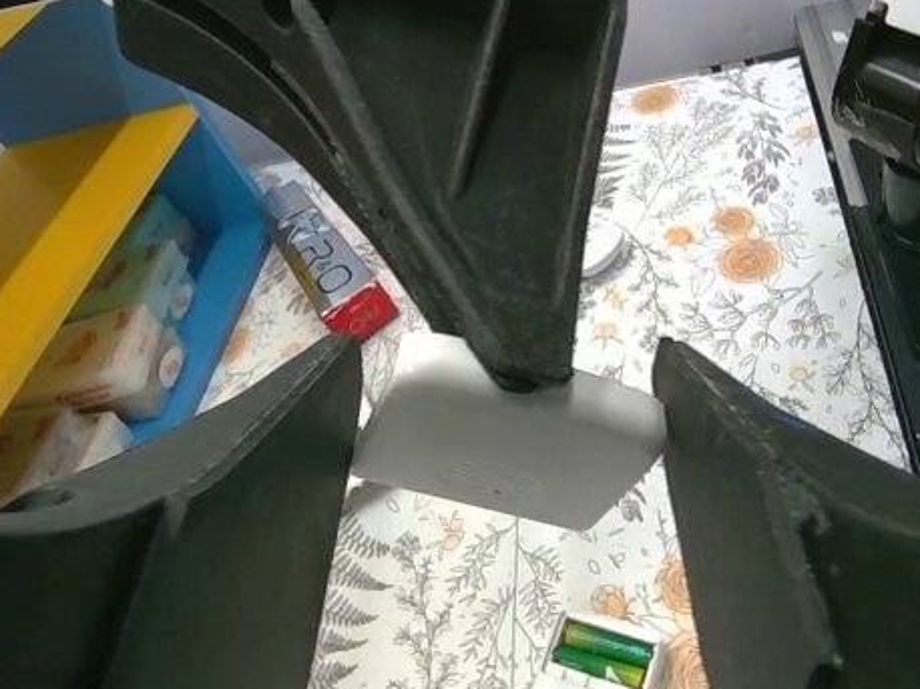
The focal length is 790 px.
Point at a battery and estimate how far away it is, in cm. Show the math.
Position in the image: (581, 635)
Edges: (563, 631), (651, 657)
Apparent span = sqrt((651 - 563)^2 + (657 - 631)^2) = 92 px
Real span ≈ 4.3 cm
Distance from the camera = focal length * real span / apparent span = 790 * 4.3 / 92 = 36.9 cm
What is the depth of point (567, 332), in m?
0.13
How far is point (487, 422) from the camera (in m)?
0.13
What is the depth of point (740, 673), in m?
0.09
